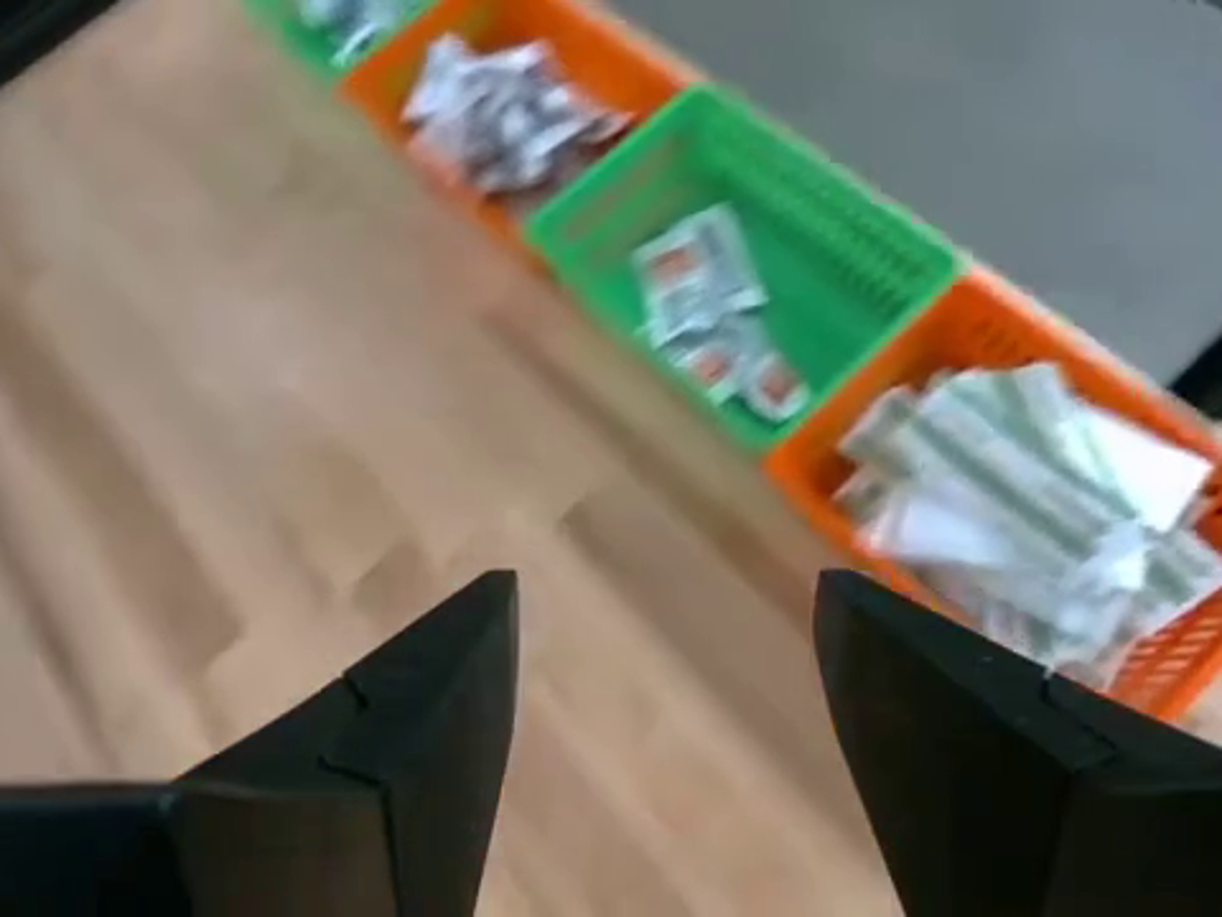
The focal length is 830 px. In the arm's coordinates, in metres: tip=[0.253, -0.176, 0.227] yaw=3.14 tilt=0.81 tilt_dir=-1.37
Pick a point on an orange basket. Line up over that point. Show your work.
Orange basket: at (989, 329)
Where the gripper would land: (760, 756)
Gap right in the picture ~ 0.103 m
Gap up in the picture ~ 0.152 m
Picture right, in the arm's axes = (cos(yaw), sin(yaw)) = (cos(3.14), sin(3.14)) = (-1.000, 0.002)
Picture up, in the arm's axes = (-sin(yaw), cos(yaw)) = (-0.002, -1.000)
Move = gap right * picture right + gap up * picture up = 0.103 * (-1.000, 0.002) + 0.152 * (-0.002, -1.000) = (-0.103, -0.152) m
Goal = tip + move = (0.253, -0.176) + (-0.103, -0.152) = (0.150, -0.328) m
Distance to move = sqrt((-0.103)**2 + (-0.152)**2) = 0.184 m
Lined up before the move (within 0.02 m)? 0.184 >= 0.02, so no
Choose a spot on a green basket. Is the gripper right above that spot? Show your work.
Green basket: at (854, 263)
Where the gripper would land: (760, 756)
Gap right in the picture ~ 0.058 m
Gap up in the picture ~ 0.202 m
Picture right, in the arm's axes = (cos(yaw), sin(yaw)) = (cos(3.14), sin(3.14)) = (-1.000, 0.002)
Picture up, in the arm's axes = (-sin(yaw), cos(yaw)) = (-0.002, -1.000)
Move = gap right * picture right + gap up * picture up = 0.058 * (-1.000, 0.002) + 0.202 * (-0.002, -1.000) = (-0.058, -0.202) m
Goal = tip + move = (0.253, -0.176) + (-0.058, -0.202) = (0.195, -0.378) m
Distance to move = sqrt((-0.058)**2 + (-0.202)**2) = 0.210 m
Lined up (within 0.02 m)? 0.210 >= 0.02, so no
